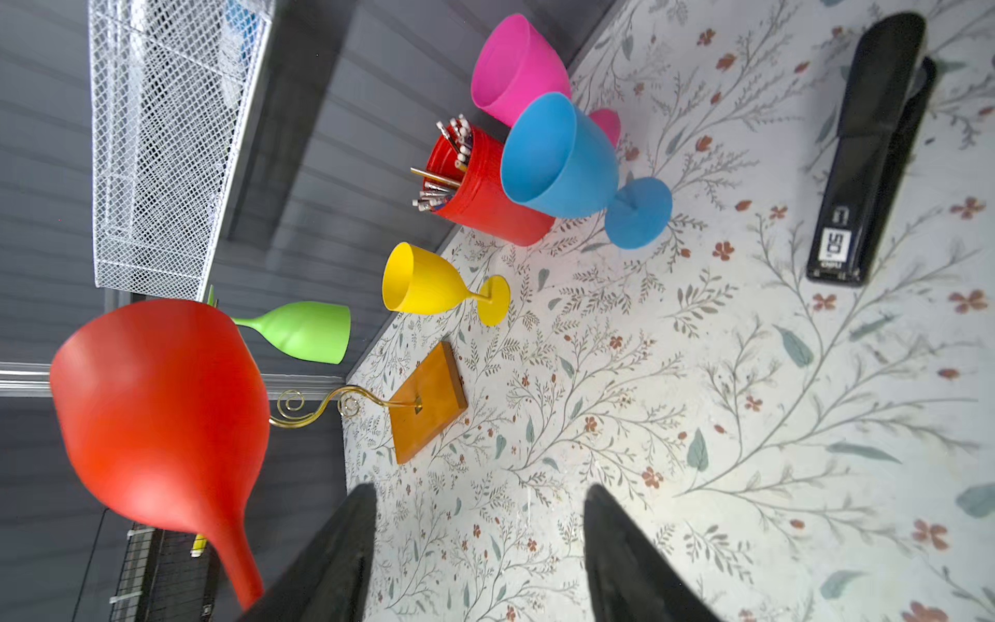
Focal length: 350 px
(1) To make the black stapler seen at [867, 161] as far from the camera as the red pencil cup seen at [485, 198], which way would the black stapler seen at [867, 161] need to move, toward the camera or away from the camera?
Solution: Away from the camera.
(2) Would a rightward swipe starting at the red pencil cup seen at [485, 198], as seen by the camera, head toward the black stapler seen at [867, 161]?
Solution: Yes.
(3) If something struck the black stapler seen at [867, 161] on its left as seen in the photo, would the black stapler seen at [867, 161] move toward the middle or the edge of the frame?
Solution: The edge.
